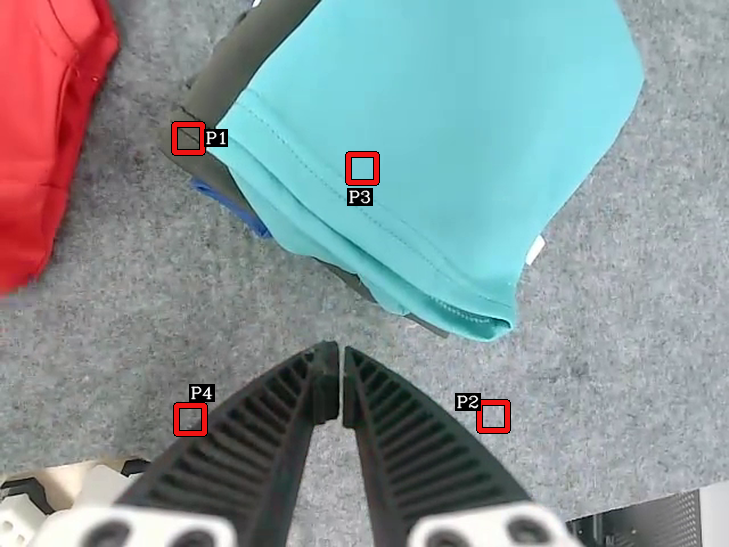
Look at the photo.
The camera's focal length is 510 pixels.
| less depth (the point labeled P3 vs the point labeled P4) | The point labeled P3. |
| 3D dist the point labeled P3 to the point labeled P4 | 0.163 meters. |
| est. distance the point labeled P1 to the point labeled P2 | 0.233 meters. |
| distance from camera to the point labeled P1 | 0.200 meters. |
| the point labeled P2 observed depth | 0.316 meters. |
